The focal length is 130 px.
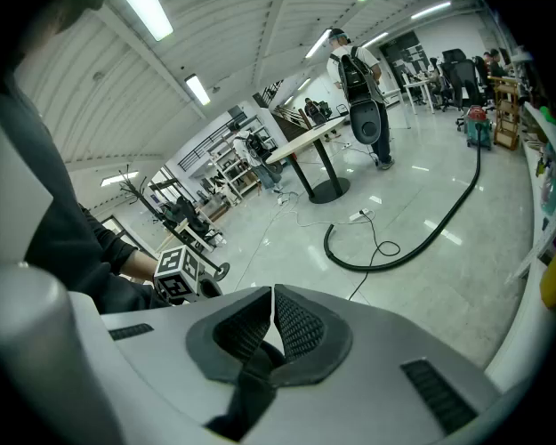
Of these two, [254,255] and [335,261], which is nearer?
[335,261]

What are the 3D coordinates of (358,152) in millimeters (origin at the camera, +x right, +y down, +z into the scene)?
(1486, -1261, 2090)

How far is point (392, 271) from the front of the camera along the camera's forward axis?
0.690 metres

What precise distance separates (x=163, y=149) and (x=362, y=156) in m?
5.341

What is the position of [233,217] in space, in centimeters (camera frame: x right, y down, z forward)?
(-117.9, -12.7, 346.2)

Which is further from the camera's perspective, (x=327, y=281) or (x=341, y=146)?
(x=341, y=146)

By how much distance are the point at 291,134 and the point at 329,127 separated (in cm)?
616.4

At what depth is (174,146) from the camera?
3561 millimetres

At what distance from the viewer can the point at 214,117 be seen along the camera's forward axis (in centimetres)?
350.4

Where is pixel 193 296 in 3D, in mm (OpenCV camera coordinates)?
(-186, 167, 249)

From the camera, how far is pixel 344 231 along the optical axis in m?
1.152

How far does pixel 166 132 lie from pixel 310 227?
14.032 ft

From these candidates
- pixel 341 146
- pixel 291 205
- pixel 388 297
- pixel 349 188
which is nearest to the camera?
pixel 388 297

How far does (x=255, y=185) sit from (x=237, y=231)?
2.555 metres

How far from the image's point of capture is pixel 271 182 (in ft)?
9.540

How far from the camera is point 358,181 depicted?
5.038ft

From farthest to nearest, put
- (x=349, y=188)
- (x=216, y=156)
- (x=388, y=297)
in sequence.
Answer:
(x=216, y=156), (x=349, y=188), (x=388, y=297)

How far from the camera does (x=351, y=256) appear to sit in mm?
949

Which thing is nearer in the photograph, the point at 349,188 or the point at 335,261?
the point at 335,261

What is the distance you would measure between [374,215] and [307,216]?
2.549 ft

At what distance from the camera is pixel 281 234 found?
169.5 centimetres

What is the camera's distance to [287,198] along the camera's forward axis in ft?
7.782

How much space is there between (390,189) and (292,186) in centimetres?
181.6
